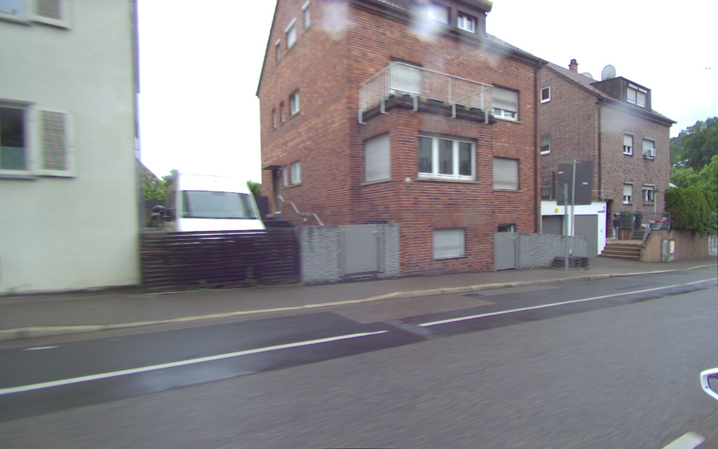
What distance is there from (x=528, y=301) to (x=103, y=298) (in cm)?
849

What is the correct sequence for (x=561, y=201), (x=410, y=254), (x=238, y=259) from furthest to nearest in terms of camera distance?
(x=561, y=201)
(x=410, y=254)
(x=238, y=259)

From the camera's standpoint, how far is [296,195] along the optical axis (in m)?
15.5

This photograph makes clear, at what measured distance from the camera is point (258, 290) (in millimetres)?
7865

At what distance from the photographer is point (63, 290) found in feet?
22.7

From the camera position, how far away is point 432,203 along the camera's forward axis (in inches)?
429

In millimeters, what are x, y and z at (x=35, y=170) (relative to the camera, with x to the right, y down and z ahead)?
(-5902, -981, 6664)

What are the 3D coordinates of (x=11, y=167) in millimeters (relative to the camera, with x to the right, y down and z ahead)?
(-6364, -1045, 6687)

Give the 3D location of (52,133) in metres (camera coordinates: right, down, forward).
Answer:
(-5.70, -1.66, 6.79)

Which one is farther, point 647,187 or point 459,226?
point 647,187

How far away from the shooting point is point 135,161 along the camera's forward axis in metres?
7.72

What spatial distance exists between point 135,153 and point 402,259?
6889mm

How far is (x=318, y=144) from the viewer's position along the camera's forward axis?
44.1 feet

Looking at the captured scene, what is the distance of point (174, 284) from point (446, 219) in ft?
24.7

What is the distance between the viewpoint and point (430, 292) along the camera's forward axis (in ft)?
28.1

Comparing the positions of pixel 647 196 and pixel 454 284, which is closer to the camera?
pixel 454 284

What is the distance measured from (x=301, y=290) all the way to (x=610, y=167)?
2097 centimetres

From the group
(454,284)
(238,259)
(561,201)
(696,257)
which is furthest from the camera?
(696,257)

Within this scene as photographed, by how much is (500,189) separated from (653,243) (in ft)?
32.5

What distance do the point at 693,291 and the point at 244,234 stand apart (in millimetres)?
10743

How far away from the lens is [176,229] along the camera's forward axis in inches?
314

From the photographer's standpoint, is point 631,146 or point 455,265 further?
point 631,146

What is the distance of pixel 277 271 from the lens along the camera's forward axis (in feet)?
27.7
